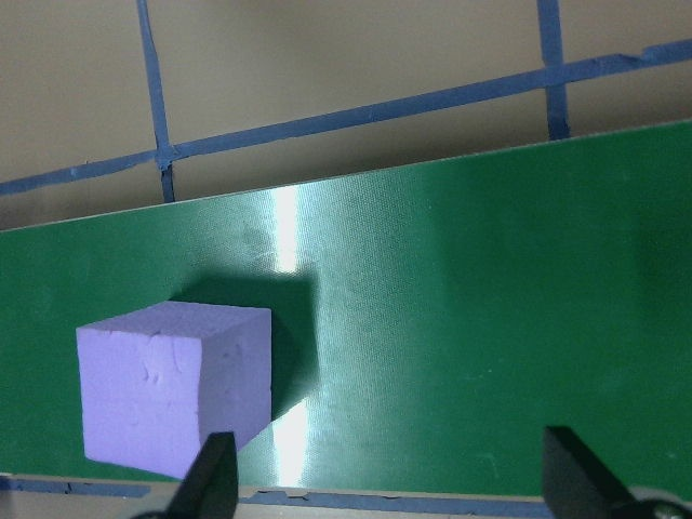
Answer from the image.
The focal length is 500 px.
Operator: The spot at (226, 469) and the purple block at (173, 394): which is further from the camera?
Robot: The purple block at (173, 394).
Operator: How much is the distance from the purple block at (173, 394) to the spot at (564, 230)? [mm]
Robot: 172 millimetres.
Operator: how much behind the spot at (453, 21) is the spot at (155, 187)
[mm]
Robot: 67 millimetres.
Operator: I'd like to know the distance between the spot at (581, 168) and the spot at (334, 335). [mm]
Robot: 127 millimetres.
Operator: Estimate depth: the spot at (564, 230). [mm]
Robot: 201 millimetres.
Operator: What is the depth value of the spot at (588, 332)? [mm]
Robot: 202 millimetres.
